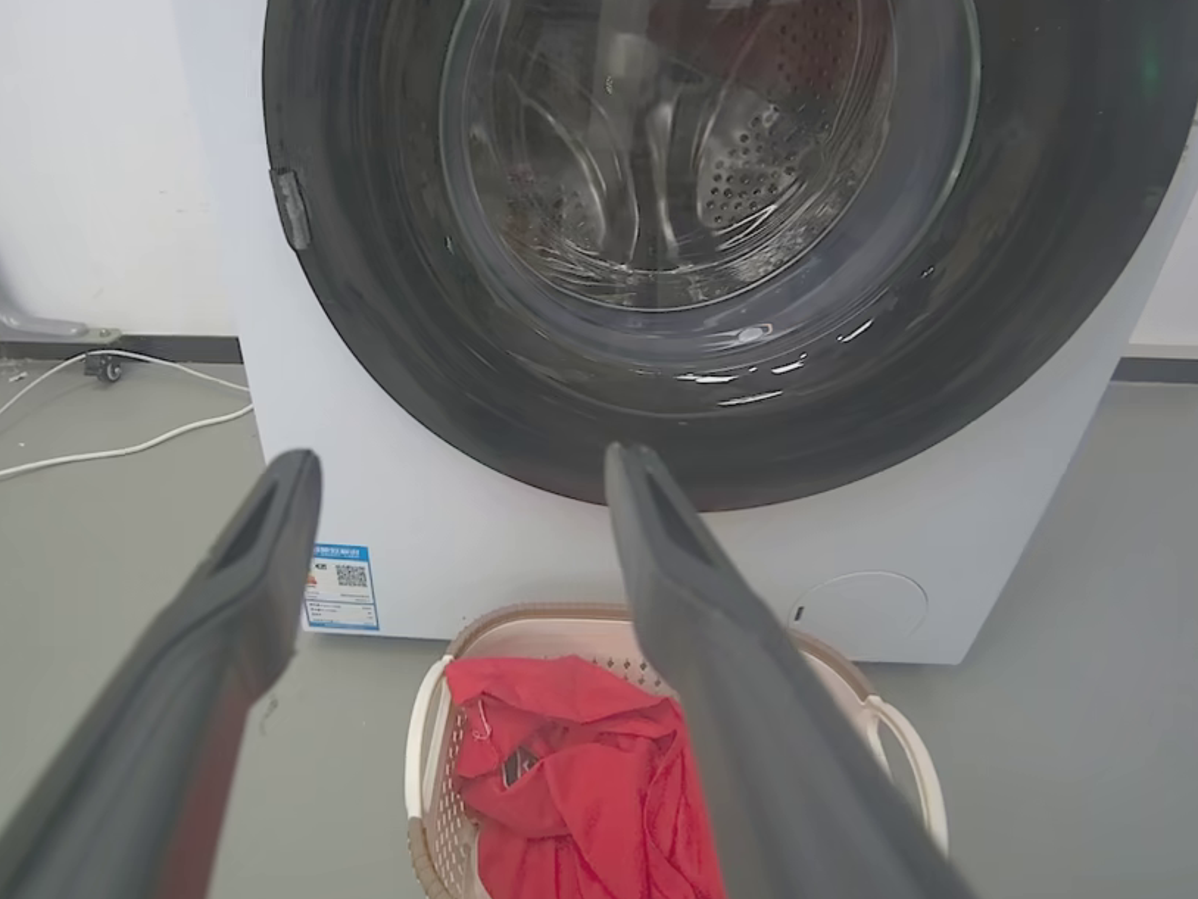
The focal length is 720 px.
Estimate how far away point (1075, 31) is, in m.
0.34
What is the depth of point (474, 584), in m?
0.63
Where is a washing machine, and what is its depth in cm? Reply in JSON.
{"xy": [708, 183], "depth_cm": 47.2}
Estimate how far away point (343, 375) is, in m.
0.52
